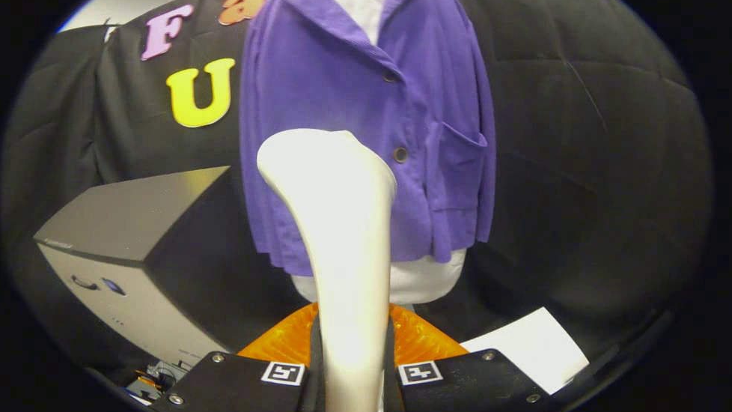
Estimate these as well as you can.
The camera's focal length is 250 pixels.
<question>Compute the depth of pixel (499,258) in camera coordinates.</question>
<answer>about 83.9 cm</answer>
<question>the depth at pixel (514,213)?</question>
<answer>about 74.0 cm</answer>
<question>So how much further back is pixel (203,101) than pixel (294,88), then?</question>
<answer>about 42.6 cm</answer>
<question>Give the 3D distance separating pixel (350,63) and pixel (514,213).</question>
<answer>about 75.8 cm</answer>
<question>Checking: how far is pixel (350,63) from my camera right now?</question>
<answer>about 25.3 cm</answer>
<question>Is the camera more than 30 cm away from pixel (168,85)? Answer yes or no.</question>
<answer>yes</answer>
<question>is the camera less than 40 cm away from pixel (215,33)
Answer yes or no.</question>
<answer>no</answer>
